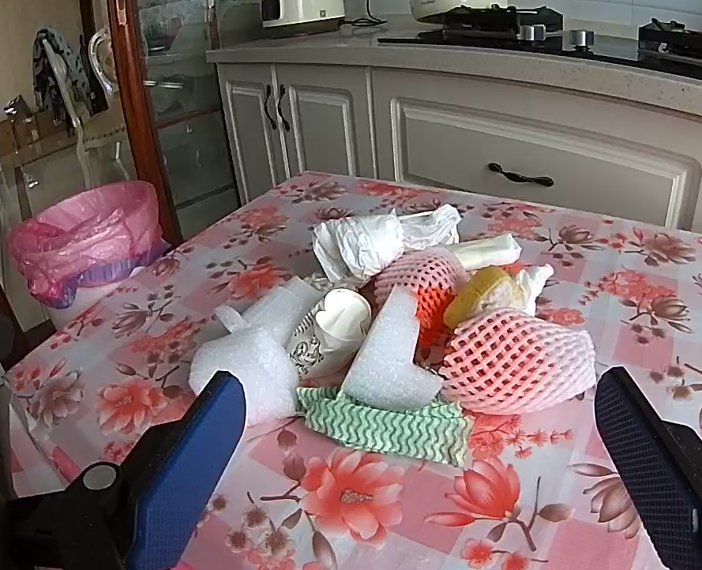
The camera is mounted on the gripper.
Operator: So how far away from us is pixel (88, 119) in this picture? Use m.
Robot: I'd say 2.547 meters.
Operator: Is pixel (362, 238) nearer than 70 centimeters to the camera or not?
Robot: yes
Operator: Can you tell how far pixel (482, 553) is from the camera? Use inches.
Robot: I'd estimate 10.5 inches.
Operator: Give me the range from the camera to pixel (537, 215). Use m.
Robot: 0.629 meters or so.
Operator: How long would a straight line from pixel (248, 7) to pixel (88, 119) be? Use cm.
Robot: I get 153.0 centimeters.
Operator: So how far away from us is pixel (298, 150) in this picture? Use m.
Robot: 1.277 meters, roughly.
